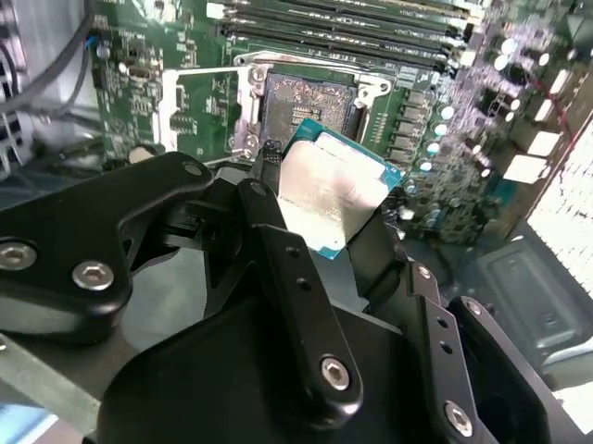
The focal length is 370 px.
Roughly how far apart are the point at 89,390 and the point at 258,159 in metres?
0.097

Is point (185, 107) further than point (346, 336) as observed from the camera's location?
Yes

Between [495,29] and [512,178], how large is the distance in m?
0.094

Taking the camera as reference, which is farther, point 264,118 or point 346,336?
point 264,118

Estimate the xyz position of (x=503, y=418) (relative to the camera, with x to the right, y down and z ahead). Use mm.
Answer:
(50, 47, 86)

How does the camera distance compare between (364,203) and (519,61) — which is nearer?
(364,203)

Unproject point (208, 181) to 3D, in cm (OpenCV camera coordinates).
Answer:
(-2.4, -1.1, 10.4)

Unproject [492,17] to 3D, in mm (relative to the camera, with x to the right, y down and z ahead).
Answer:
(117, -121, 216)

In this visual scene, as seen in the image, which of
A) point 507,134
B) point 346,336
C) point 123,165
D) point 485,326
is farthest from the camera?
point 123,165

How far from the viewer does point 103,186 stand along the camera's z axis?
0.267 ft

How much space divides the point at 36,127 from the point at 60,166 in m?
0.034

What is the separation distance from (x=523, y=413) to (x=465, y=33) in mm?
207

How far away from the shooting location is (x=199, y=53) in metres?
0.231

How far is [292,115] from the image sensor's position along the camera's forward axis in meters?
0.249

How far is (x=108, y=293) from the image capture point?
6.0 cm

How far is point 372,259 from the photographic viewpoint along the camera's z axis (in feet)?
0.453

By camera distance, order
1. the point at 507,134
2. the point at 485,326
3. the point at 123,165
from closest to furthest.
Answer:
1. the point at 485,326
2. the point at 507,134
3. the point at 123,165

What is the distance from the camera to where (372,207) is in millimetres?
149

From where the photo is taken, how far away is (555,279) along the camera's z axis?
221 mm

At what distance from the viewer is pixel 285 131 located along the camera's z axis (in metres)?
0.256

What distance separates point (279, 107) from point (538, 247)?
195mm

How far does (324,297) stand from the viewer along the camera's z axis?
78 millimetres

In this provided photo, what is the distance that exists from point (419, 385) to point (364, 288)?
62 millimetres
